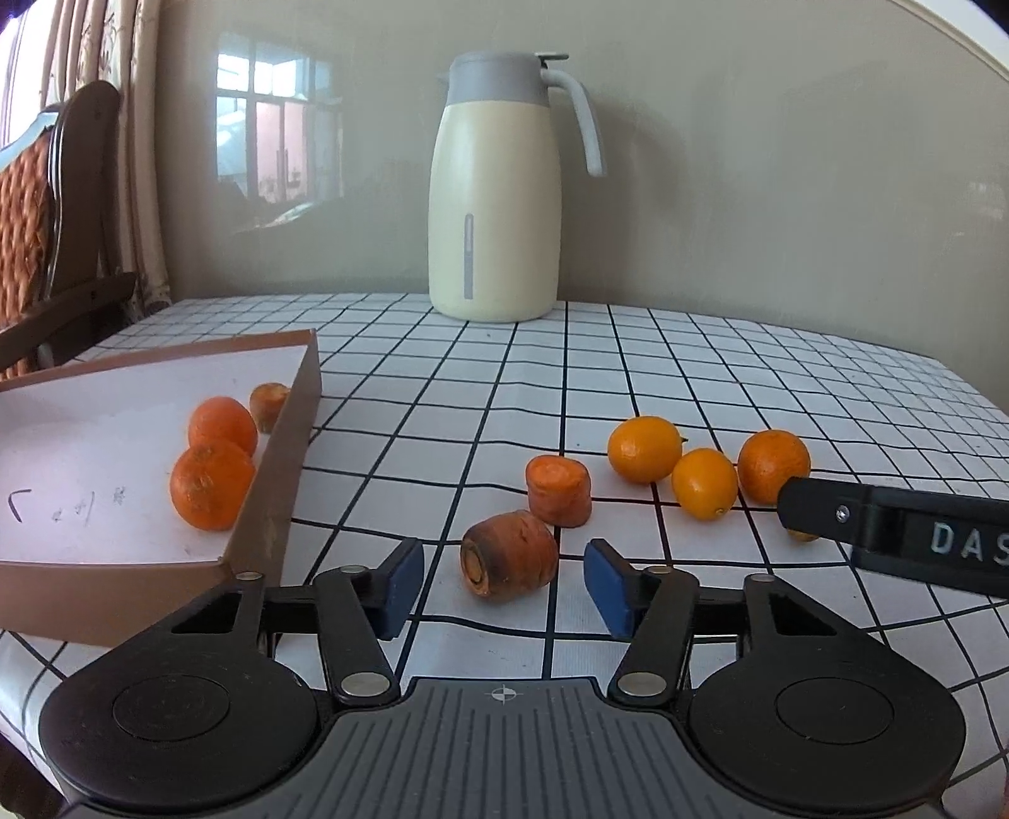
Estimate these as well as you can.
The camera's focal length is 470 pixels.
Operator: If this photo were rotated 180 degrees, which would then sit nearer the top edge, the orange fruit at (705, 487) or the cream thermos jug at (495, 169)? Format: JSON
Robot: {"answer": "the orange fruit"}
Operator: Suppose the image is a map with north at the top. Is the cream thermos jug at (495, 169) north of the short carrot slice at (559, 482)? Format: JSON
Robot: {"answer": "yes"}
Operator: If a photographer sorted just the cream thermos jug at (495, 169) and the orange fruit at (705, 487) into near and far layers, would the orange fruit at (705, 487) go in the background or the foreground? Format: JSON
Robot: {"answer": "the foreground"}
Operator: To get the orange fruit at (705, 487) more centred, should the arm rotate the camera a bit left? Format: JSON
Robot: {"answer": "no"}
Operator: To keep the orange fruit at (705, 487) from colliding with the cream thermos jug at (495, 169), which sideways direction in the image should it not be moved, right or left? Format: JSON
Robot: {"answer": "left"}
